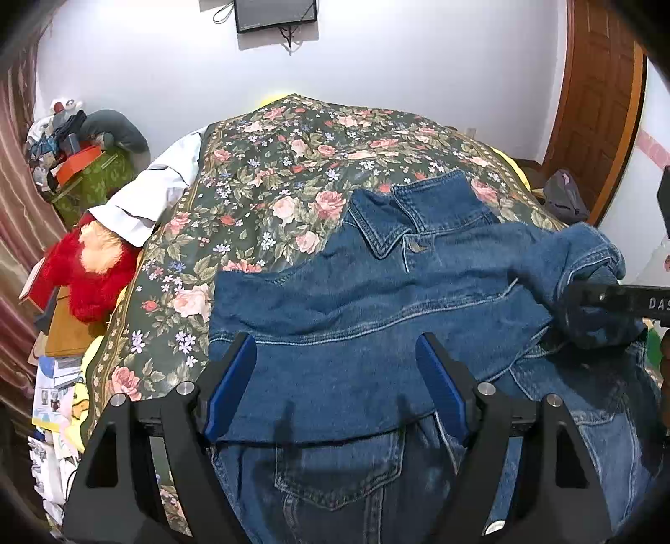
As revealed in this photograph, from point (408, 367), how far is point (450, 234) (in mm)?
188

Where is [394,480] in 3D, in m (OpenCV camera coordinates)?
(0.042, 0.151, 0.134)

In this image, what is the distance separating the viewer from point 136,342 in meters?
0.218

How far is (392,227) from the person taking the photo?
316mm

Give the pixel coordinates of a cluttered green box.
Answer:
(84, 176)

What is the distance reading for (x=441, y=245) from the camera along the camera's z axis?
0.998 ft

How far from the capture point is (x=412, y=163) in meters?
0.396

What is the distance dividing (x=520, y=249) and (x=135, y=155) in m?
1.908

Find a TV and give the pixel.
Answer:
[274,15]

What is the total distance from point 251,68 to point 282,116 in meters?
0.851

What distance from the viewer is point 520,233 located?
0.913 ft

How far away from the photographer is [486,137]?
5.028ft

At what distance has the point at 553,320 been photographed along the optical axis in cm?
19.1

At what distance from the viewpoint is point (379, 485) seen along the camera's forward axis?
0.135 meters

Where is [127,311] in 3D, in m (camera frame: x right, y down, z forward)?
(-0.269, 0.053, 0.248)

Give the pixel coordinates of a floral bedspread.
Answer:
(292, 167)

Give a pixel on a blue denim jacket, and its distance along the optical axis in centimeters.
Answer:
(377,301), 26.9 centimeters

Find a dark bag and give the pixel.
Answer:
(565, 201)

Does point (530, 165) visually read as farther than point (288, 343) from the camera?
Yes

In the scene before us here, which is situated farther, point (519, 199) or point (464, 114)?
point (464, 114)

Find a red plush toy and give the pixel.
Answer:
(90, 268)

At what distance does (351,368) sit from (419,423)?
0.086 metres

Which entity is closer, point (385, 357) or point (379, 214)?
point (385, 357)
